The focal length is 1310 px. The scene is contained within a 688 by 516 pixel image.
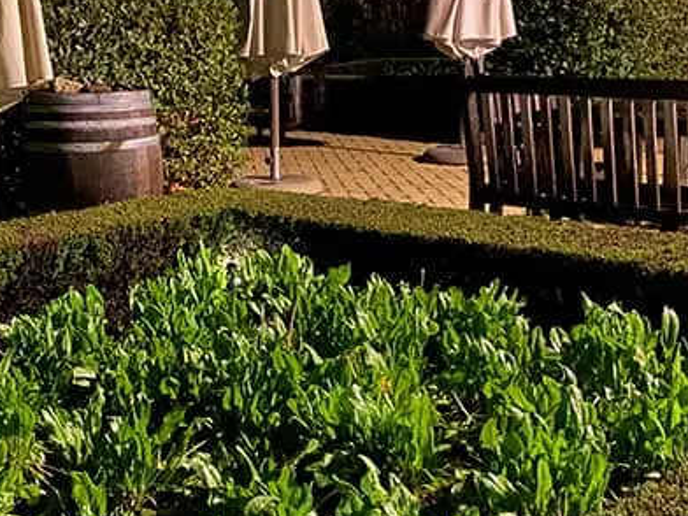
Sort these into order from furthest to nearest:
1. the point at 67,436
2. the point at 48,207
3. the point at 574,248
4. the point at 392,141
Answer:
the point at 392,141 → the point at 48,207 → the point at 574,248 → the point at 67,436

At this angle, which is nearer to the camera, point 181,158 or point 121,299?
point 121,299

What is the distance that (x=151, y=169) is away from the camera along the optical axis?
23.3 ft

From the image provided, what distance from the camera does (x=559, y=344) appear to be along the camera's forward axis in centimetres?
389

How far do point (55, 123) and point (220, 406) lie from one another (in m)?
3.60

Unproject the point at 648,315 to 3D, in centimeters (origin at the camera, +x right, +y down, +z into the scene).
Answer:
(96, 18, 439)

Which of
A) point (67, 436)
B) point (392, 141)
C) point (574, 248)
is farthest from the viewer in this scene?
point (392, 141)

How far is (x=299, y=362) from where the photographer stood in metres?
3.62

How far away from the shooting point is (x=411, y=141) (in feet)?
43.8

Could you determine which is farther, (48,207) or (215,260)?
(48,207)

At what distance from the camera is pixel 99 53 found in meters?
8.47

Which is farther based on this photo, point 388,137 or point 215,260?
point 388,137

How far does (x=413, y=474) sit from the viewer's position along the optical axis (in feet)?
10.7

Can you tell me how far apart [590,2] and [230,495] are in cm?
1029

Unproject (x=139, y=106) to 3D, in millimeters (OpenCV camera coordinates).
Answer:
(-1116, -830, 7063)

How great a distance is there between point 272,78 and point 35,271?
5.24 m

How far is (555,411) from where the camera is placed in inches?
131

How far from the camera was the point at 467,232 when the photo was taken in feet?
15.9

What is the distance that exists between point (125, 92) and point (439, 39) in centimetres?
397

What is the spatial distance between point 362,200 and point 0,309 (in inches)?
66.5

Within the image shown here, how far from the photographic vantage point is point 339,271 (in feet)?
14.5

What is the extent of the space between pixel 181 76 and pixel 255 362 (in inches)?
223

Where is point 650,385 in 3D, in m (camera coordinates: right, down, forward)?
(0.76, 0.32, 3.49)
